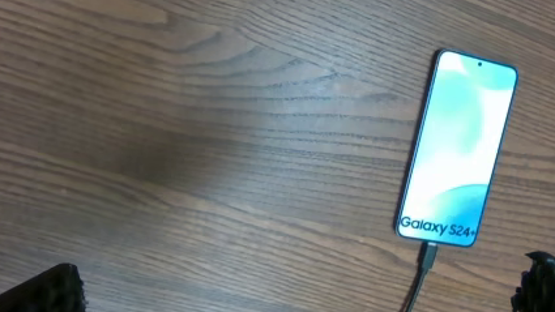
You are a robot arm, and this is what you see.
How far back from the lens is the spot at column 176, row 97, in cm?
about 31.3 cm
Tell me the distance between the spot at column 349, row 229 and the spot at column 409, row 48. Give it in cm.
about 15.4 cm
Between the spot at column 3, row 129 and the spot at column 349, row 229, which is nearer the lens?
the spot at column 3, row 129
Checking: how far is the spot at column 116, row 170 from the spot at column 122, row 71, in cm?
about 7.2 cm
